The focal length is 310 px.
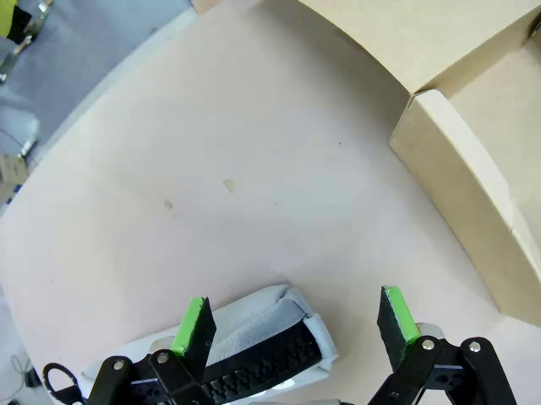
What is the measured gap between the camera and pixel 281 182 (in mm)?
252

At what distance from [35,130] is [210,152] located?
1.954 meters

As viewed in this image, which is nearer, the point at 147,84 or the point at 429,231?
the point at 429,231

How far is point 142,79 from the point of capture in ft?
0.966

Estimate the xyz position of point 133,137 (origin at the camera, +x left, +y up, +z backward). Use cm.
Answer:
(14.1, 7.1, -28.5)

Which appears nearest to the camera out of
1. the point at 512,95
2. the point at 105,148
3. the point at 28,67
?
the point at 512,95

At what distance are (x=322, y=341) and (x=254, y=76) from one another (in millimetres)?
231

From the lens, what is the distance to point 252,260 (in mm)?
248

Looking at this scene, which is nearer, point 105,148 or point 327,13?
point 327,13

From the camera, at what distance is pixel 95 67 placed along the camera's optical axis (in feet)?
4.745

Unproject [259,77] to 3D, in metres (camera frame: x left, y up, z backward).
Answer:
(0.012, 0.122, -0.269)

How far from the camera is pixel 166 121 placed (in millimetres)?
280

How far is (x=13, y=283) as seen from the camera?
29.7cm

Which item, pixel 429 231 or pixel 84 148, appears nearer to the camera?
pixel 429 231

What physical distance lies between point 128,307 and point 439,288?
27.8cm

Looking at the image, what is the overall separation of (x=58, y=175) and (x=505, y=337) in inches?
19.37

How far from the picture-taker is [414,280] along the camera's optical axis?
0.729 ft

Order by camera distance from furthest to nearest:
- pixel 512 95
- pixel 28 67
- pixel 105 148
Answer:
1. pixel 28 67
2. pixel 105 148
3. pixel 512 95

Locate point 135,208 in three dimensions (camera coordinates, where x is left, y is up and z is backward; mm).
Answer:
(130, -1, -273)

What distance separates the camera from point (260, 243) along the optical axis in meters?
0.249

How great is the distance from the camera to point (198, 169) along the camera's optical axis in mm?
267

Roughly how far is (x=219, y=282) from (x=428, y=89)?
21.6 centimetres

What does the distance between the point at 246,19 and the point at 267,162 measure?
0.539 ft
